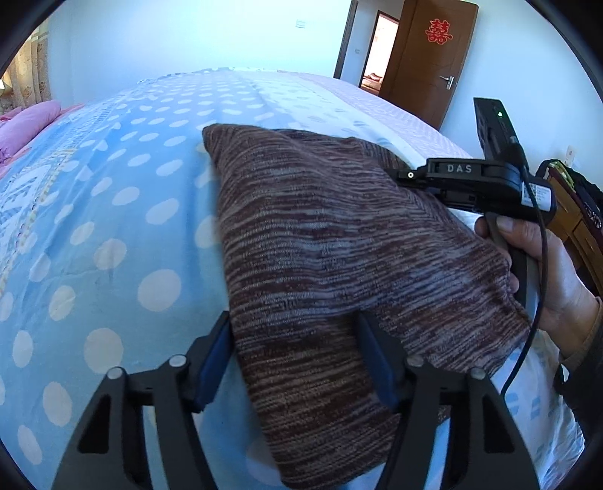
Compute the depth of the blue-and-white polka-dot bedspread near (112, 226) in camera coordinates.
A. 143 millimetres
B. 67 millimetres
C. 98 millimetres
A
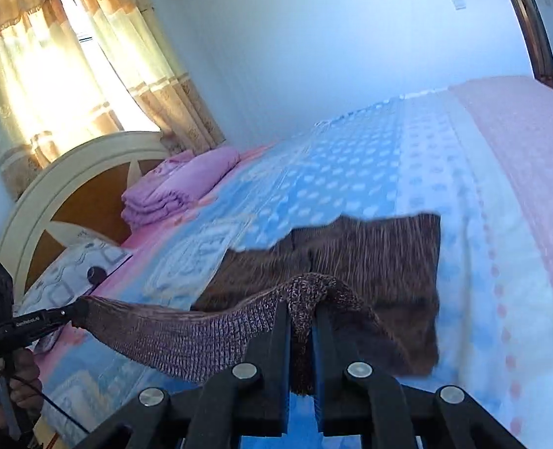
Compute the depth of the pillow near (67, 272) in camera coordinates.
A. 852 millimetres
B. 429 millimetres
A
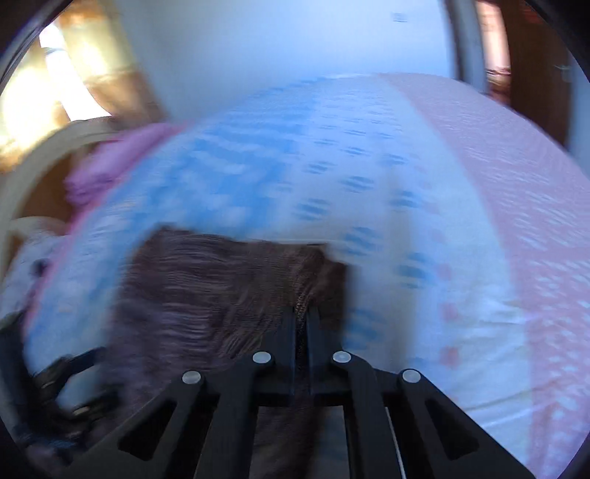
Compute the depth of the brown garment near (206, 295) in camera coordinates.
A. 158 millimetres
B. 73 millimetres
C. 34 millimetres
A
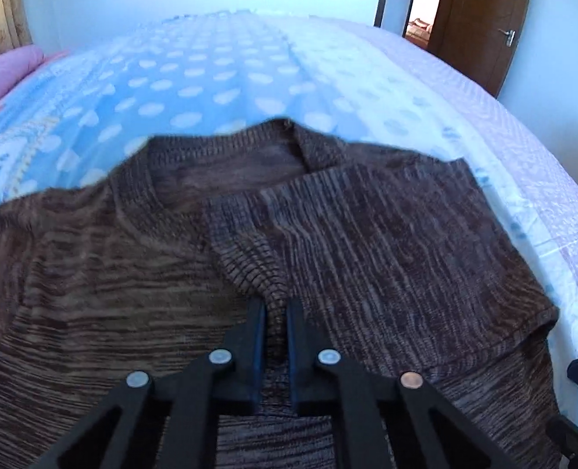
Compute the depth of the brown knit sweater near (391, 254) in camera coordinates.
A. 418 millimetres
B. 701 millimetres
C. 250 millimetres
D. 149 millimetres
D
